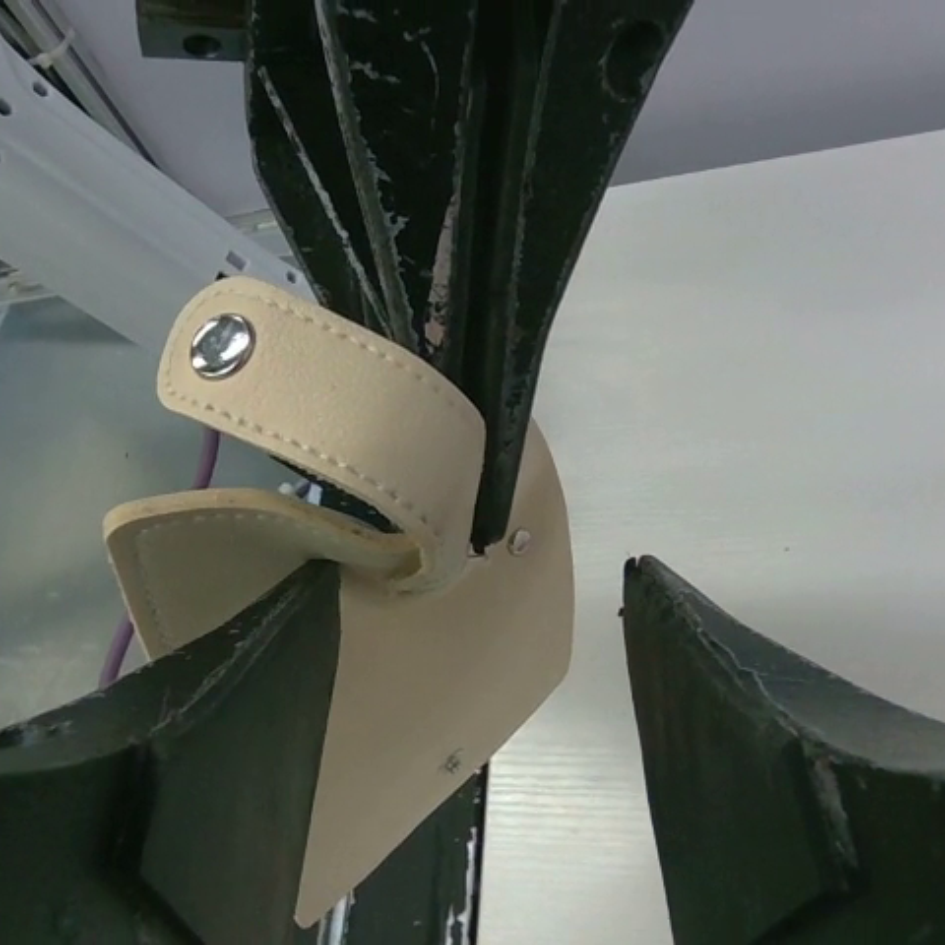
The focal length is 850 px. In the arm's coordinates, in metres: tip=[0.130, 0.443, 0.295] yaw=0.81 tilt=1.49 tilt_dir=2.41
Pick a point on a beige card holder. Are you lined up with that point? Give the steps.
Beige card holder: at (335, 402)
Spot straight below the gripper: (476, 571)
Gap right in the picture ≈ -0.004 m
Gap up in the picture ≈ -0.001 m
Picture right, in the arm's axes = (cos(yaw), sin(yaw)) = (cos(0.81), sin(0.81)) = (0.689, 0.724)
Picture up, in the arm's axes = (-sin(yaw), cos(yaw)) = (-0.724, 0.689)
Move = gap right · picture right + gap up · picture up = -0.004 · (0.689, 0.724) + (-0.001) · (-0.724, 0.689) = (-0.002, -0.004) m
Goal = tip + move = (0.130, 0.443) + (-0.002, -0.004) = (0.128, 0.439) m
Length of the move = √((-0.002)² + (-0.004)²) = 0.004 m
Lined up (within 0.02 m)? 0.004 < 0.02, so yes
